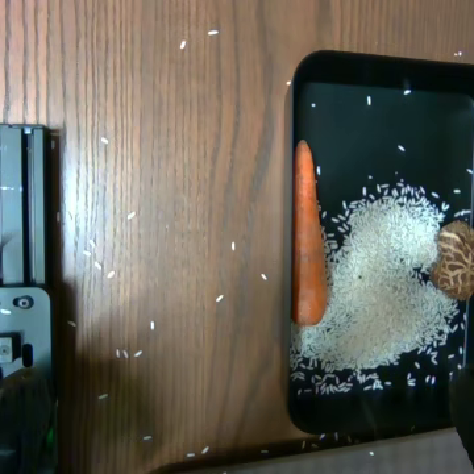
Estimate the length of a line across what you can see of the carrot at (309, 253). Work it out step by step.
Physical size ≈ 12.6 cm
Edge pixels: (309, 324), (311, 153)
Size in the image = √((311 - 309)² + (324 - 153)²) = 171 px
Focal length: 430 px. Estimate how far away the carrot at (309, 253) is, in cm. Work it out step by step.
Depth = focal length × physical size / size in the image = 430 × 12.6 / 171 = 31.7 cm
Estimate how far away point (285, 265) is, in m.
0.334
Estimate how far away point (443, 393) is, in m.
0.371
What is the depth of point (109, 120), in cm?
29.8
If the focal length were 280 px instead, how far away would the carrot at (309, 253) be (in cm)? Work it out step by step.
Depth = focal length × physical size / size in the image = 280 × 12.6 / 171 = 20.6 cm
